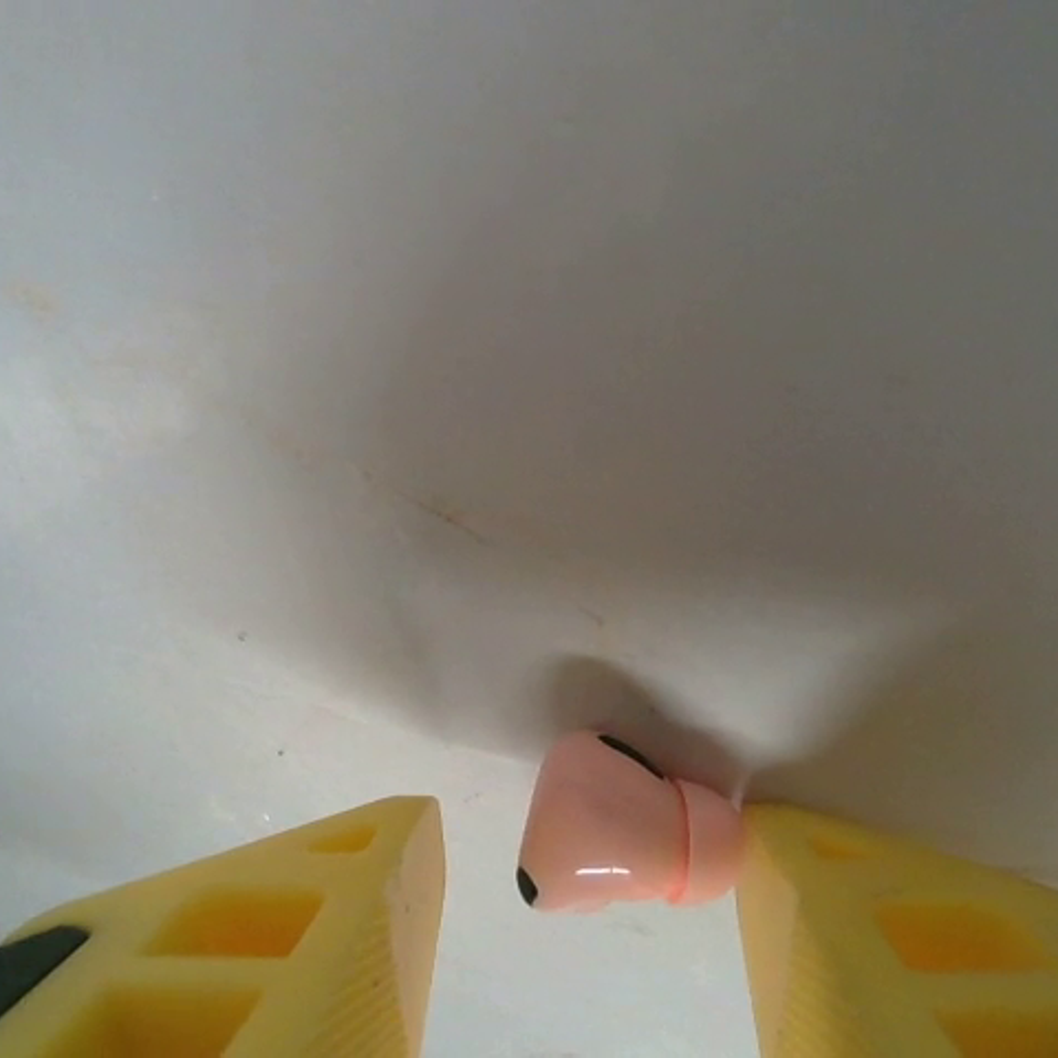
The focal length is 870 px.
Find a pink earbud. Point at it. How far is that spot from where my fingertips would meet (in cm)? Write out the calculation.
Where the fingertips would meet: pixel (592, 839), depth ~ 9.4 cm
Pink earbud: pixel (616, 832), depth ~ 8.4 cm
Ahead = object depth - fingertip depth = 8.4 - 9.4 = -1.0 cm
Right of the fingertips ~ 0.2 cm
Down from the fingertips ~ -0.4 cm
Straight-line distance = sqrt(ahead**2 + right**2 + down**2) = sqrt((-1.0)**2 + 0.2**2 + (-0.4)**2) = 1.1 cm
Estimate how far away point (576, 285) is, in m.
0.06
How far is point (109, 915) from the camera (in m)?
0.07
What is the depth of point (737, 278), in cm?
5.8
